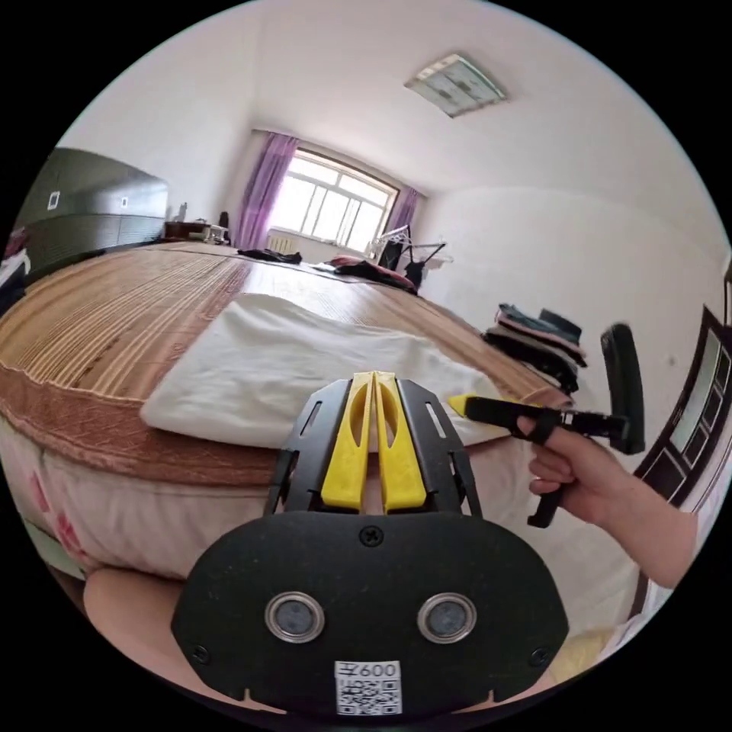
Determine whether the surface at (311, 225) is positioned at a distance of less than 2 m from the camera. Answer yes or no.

No

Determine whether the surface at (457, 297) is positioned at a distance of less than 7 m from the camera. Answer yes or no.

Yes

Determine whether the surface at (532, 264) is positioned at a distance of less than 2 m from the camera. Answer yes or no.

No

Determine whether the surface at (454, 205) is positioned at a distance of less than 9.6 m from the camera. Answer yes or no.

Yes

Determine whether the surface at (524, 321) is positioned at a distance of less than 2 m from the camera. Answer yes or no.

Yes

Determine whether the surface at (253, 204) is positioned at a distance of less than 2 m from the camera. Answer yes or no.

No

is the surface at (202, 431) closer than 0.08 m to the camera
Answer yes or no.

No

